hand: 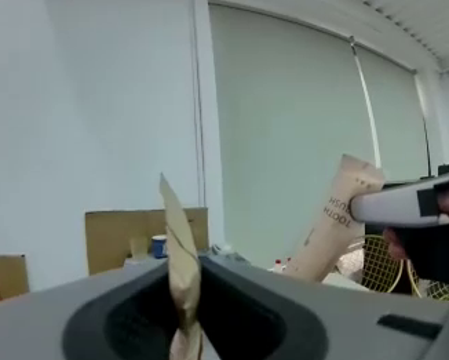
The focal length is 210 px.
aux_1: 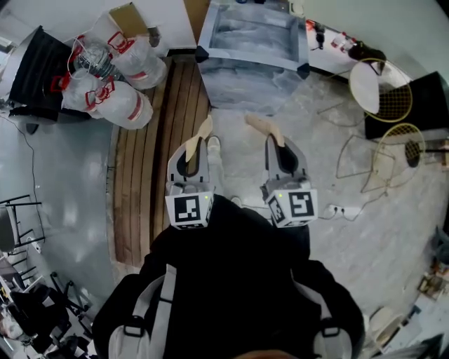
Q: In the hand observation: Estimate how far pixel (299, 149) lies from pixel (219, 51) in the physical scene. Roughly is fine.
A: About 91 cm apart.
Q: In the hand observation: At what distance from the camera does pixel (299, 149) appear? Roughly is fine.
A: It's 150 cm away.
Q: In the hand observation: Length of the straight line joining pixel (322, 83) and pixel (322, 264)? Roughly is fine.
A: About 189 cm apart.
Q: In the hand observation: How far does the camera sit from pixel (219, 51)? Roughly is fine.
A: Around 133 cm.
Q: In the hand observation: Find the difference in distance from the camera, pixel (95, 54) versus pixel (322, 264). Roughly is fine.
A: About 68 cm.
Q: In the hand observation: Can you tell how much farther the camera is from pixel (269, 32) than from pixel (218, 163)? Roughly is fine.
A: It's 43 cm farther away.
